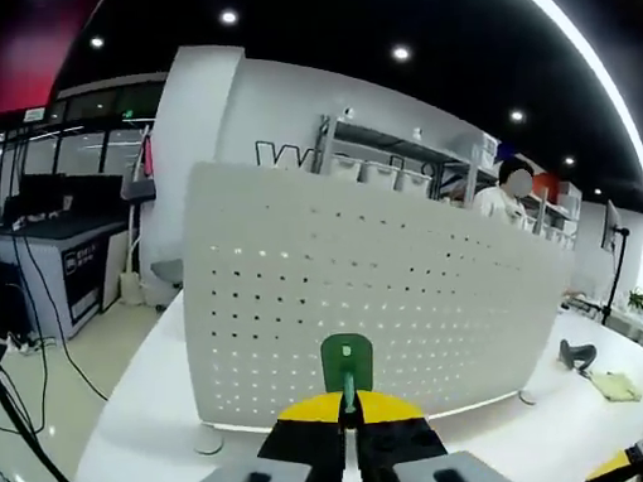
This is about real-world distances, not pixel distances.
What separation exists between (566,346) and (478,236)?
0.733 metres

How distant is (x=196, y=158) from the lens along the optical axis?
7.133 feet

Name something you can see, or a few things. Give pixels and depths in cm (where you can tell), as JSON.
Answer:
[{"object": "white table", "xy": [136, 463]}, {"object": "white perforated mounting plate", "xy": [376, 312], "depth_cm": 32.0}, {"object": "thin metal stem", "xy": [349, 394], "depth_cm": 10.0}]

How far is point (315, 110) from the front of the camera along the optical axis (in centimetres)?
257.9

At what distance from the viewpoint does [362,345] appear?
11.0 cm

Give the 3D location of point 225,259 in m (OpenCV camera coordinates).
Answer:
(-0.105, 0.018, 0.277)

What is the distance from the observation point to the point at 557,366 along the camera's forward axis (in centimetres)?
54.7

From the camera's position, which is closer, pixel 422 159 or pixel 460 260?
pixel 460 260

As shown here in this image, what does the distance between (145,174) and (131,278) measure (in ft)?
3.093

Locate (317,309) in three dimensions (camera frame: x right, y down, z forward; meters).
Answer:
(-0.006, 0.080, 0.305)

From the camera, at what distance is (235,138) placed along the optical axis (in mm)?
2465

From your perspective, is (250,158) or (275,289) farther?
(250,158)

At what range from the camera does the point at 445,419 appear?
38.1 centimetres

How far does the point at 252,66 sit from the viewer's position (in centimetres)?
236.2

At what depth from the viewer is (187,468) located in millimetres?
221

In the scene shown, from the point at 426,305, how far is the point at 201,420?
1.276ft

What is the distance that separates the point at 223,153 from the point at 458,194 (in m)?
2.657

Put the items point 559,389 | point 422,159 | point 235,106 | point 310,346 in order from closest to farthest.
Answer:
1. point 310,346
2. point 559,389
3. point 235,106
4. point 422,159
